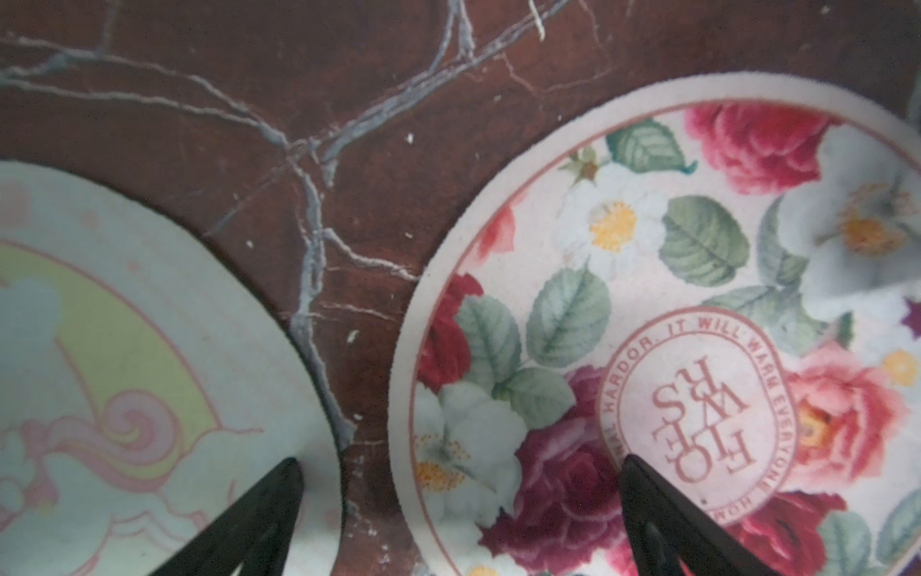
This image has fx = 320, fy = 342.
**Question:** How far does the pale pink-and-green coaster seen at <99, 349> sit to either side of the jaws? Roughly is fine.
**Answer:** Maybe 4 inches to the left.

**Question:** so is the rose-print coaster seen at <699, 249> left of the tool tip or what
True or false?
**Answer:** False.

